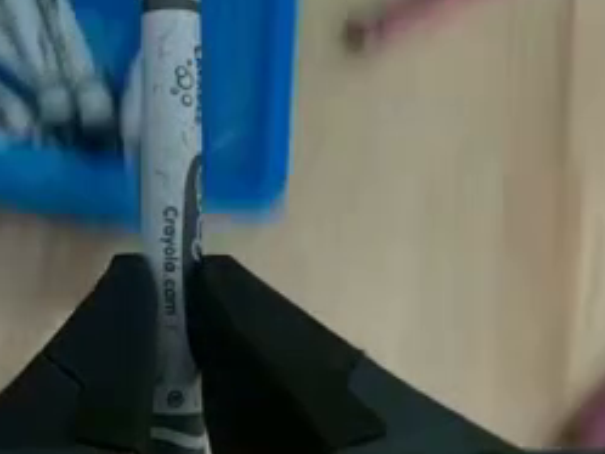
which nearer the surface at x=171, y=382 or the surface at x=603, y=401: the surface at x=171, y=382
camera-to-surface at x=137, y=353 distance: 75 millimetres
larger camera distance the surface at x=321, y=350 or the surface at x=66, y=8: the surface at x=66, y=8
